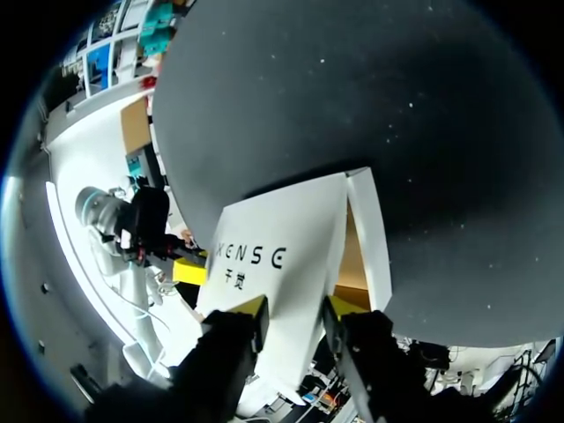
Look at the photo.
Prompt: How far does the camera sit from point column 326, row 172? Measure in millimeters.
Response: 165 mm, roughly.

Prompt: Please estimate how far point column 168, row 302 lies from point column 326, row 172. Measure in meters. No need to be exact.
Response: Best guess: 3.45 m.

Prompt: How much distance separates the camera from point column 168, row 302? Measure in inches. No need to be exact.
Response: It's about 96 in away.

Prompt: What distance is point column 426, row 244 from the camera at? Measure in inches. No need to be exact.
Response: The depth is 5 in.

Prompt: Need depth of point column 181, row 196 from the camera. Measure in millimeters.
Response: Somewhere near 530 mm.

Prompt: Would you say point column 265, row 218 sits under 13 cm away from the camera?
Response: no

